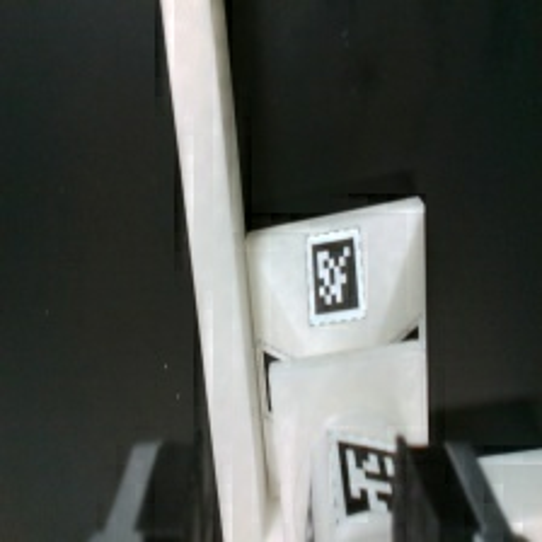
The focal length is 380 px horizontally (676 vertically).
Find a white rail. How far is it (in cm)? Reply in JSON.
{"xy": [214, 243], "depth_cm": 17.4}
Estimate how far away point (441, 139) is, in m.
0.19
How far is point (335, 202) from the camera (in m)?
0.20
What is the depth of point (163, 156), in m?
0.20
